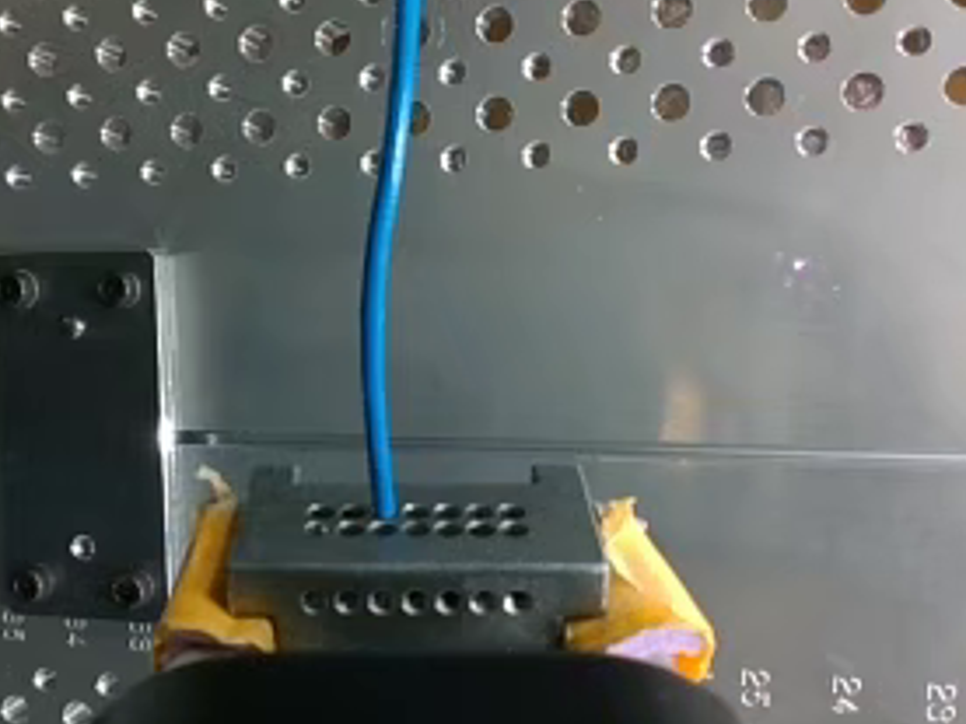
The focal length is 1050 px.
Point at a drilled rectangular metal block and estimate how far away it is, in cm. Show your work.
Location: (467, 575)
Edges: (232, 557), (600, 557)
Size in pixels = 600 − 232 = 368 px
True size ≈ 3.9 cm
Depth = focal length × true size / size in pixels = 1050 × 3.9 / 368 = 11.1 cm
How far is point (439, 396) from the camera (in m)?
0.261
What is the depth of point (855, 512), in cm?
23.8
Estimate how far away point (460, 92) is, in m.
0.251
